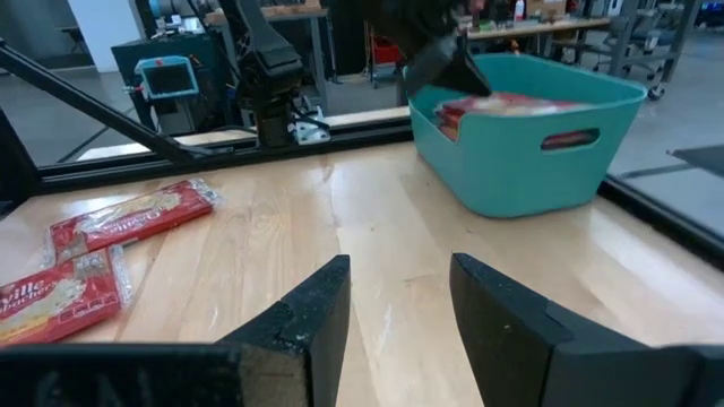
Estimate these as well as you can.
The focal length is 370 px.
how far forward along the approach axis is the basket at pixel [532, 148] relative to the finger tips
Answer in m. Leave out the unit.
0.229
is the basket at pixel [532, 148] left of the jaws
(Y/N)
N
